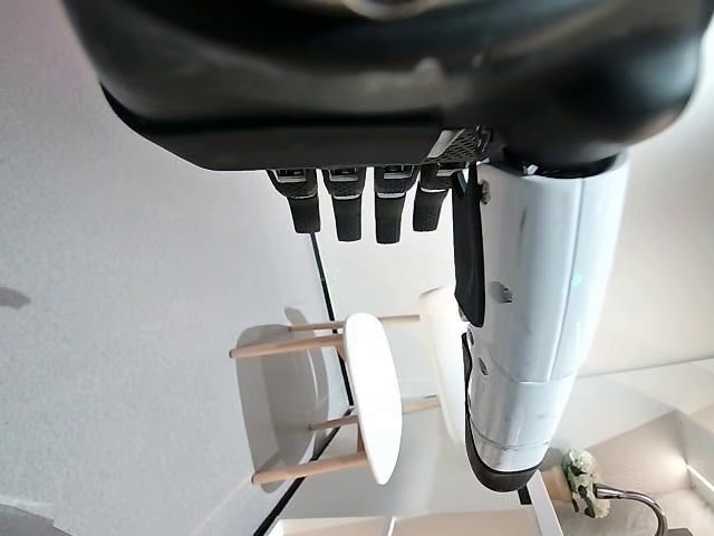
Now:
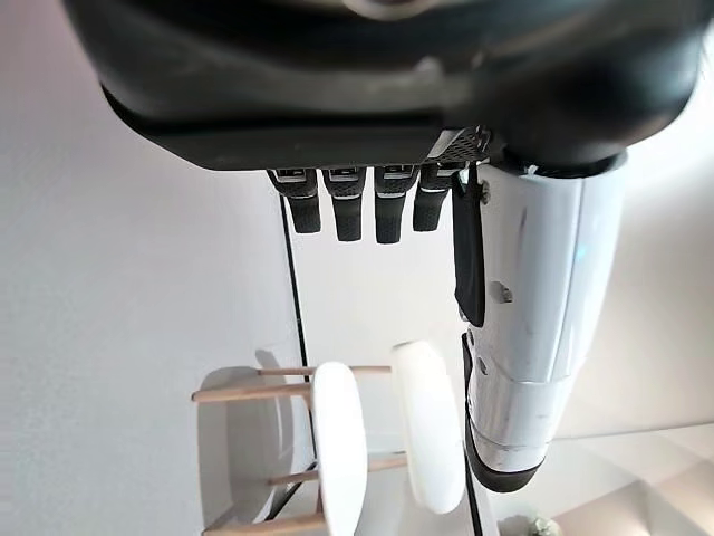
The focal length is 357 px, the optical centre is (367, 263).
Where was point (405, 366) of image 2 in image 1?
[433, 314]
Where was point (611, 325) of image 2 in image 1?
[647, 259]
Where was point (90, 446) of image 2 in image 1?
[141, 402]
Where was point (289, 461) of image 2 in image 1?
[326, 408]
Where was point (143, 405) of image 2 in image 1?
[184, 364]
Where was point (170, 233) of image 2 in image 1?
[187, 197]
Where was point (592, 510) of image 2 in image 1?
[626, 440]
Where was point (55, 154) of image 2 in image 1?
[61, 121]
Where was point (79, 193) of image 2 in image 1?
[92, 160]
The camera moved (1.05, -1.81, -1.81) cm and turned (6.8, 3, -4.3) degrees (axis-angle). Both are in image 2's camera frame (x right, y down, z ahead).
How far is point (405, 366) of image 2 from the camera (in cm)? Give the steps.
Same point in image 1: (433, 314)
Lens distortion: small
Corrected for the turn = (433, 314) rotated by (-6.8, -3, 4.3) degrees = (410, 362)
Disparity in x = 410 - 405 = 5 px, too small to triangulate
Depth by eye ≈ 91.8 cm
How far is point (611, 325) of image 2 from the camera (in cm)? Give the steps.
Same point in image 1: (647, 259)
Lens distortion: small
Corrected for the turn = (647, 259) rotated by (-6.8, -3, 4.3) degrees = (618, 321)
Disparity in x = 618 - 611 = 7 px, too small to triangulate
Depth by eye ≈ 123.7 cm
